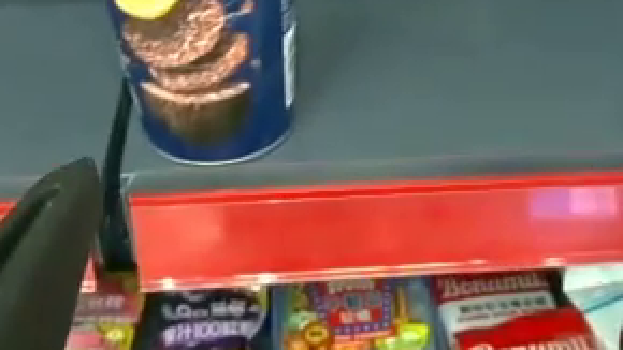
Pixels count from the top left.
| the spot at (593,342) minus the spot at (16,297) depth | 0.534 m |
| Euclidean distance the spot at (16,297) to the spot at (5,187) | 0.199 m |
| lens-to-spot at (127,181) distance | 0.275 m |
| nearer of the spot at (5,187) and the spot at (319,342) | the spot at (5,187) |
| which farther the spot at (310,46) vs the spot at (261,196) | the spot at (310,46) |
